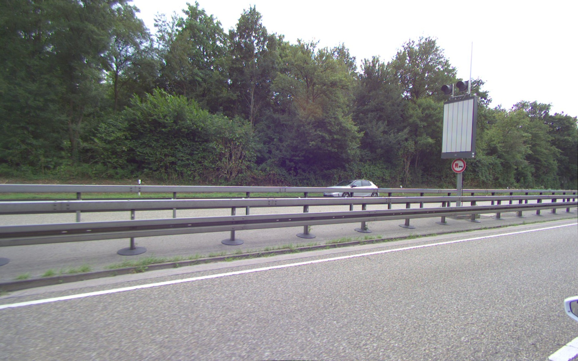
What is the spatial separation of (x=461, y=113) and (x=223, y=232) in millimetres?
10684

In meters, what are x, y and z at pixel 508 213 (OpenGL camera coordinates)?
(10.06, -1.37, -13.73)

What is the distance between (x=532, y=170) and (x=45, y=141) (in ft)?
242

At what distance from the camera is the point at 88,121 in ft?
73.0

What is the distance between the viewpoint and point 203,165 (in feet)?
77.9

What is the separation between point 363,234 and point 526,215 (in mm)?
10560

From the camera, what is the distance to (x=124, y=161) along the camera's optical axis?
21.2 meters

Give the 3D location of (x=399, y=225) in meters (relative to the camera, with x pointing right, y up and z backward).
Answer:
(3.51, -1.32, -9.56)

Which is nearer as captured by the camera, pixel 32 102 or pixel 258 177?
pixel 32 102

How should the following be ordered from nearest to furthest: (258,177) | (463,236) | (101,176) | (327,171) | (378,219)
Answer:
(463,236) → (378,219) → (101,176) → (258,177) → (327,171)

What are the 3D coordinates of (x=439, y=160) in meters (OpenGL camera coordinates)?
(19.72, 2.79, -39.48)

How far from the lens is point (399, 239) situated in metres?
7.86

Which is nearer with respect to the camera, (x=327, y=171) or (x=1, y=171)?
(x=1, y=171)

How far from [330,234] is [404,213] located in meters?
2.87

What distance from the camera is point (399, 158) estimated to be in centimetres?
3446

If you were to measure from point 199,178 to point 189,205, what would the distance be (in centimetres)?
1819

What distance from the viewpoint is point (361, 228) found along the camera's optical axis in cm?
863

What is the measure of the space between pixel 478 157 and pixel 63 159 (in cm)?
5058

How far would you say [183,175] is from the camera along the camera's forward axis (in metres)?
22.9

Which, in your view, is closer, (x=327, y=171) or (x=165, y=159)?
(x=165, y=159)

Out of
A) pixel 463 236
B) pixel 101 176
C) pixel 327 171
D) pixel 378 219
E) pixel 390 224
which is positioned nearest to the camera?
pixel 463 236

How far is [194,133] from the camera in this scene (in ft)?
74.7

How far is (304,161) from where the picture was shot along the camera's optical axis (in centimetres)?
2895
